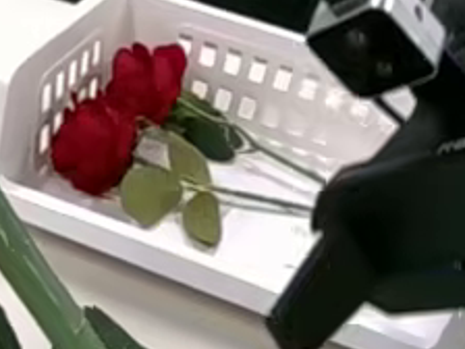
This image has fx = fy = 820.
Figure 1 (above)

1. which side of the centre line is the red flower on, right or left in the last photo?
left
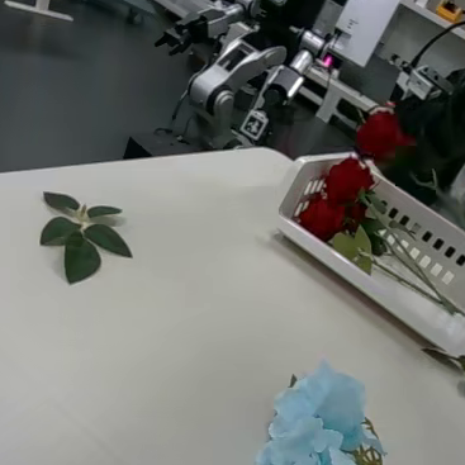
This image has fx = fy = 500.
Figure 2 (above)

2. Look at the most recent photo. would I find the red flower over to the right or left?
right
